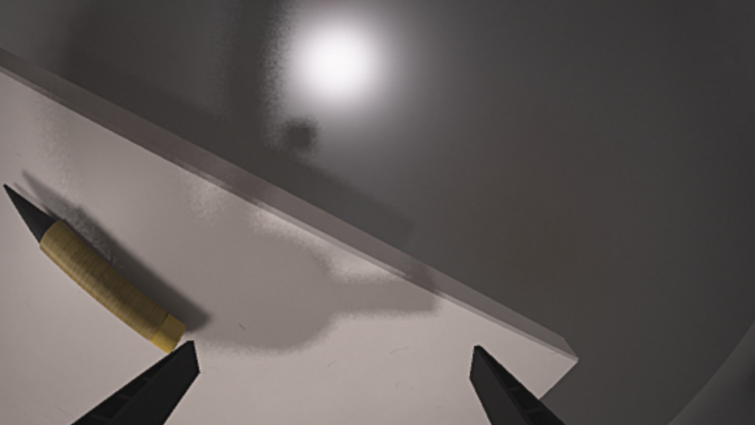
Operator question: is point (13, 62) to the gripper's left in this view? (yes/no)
Yes
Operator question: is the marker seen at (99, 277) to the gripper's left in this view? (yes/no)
Yes
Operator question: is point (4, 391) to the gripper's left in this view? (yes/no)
Yes
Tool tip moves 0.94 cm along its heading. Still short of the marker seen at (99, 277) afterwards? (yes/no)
Yes
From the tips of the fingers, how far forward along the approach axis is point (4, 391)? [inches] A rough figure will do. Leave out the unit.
2
